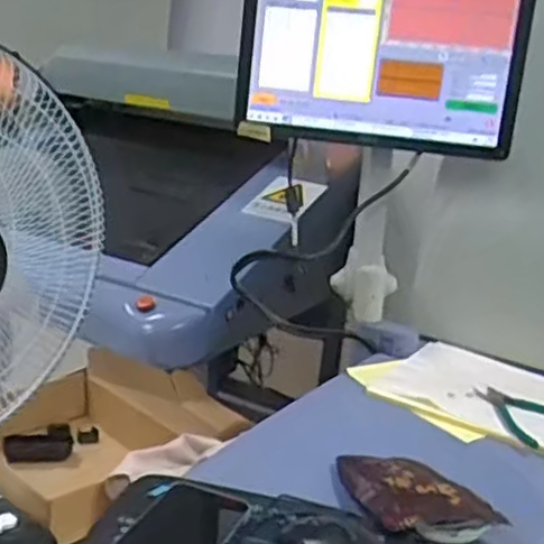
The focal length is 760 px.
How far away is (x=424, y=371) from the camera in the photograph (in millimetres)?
997

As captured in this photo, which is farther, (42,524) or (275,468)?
(42,524)

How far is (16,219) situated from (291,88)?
1.282ft

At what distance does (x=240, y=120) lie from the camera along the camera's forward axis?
1.036 m

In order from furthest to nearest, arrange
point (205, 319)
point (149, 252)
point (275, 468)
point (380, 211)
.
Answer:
point (149, 252) > point (205, 319) > point (380, 211) > point (275, 468)

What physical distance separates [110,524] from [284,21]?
0.661 m

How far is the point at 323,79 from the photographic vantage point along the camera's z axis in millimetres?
994

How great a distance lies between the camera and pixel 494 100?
0.957m

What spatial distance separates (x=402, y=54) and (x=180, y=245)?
2.814 feet

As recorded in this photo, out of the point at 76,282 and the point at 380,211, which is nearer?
the point at 76,282

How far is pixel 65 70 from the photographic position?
2373 millimetres

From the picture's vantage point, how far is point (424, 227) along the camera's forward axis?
119.2cm

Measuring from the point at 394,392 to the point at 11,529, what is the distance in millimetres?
502

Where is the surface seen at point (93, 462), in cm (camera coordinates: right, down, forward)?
(-28.2, 30.1, 120.0)

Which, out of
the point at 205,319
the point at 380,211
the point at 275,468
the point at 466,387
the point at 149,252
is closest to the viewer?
the point at 275,468

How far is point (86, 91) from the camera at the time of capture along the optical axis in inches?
93.52

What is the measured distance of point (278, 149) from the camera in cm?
198.1

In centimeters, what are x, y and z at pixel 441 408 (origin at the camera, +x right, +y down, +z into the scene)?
(19.5, 15.7, 88.1)

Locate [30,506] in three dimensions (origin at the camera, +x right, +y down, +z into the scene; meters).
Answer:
(-0.311, 0.302, 0.979)

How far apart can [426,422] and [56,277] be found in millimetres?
483

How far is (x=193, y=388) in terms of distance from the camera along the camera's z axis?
1555mm

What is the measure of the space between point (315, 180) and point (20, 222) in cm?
107.6

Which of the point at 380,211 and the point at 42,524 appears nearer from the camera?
the point at 42,524
